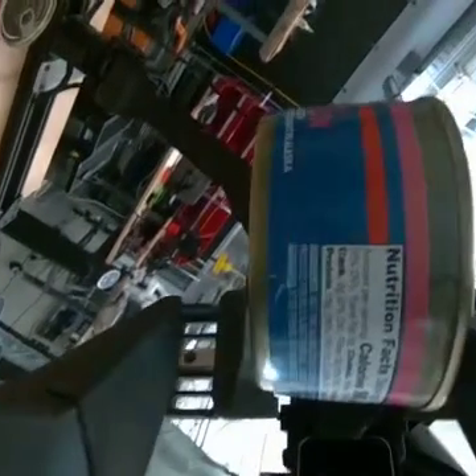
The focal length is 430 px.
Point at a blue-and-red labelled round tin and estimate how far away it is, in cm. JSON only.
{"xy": [361, 275], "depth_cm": 8.5}
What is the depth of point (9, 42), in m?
0.430
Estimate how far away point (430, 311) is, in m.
0.086
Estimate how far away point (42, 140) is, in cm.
72.1
